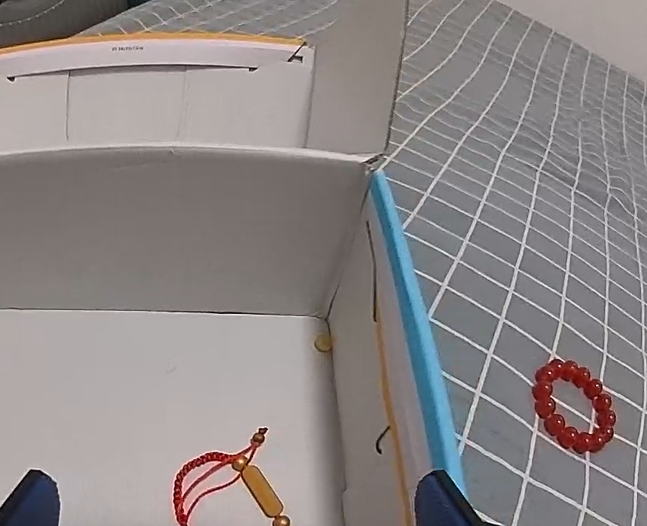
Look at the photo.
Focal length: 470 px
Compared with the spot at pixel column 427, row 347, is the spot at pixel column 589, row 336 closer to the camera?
no
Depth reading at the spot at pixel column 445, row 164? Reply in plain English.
Roughly 48.5cm.
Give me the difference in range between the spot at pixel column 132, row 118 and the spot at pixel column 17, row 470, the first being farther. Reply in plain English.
20.4cm, approximately.
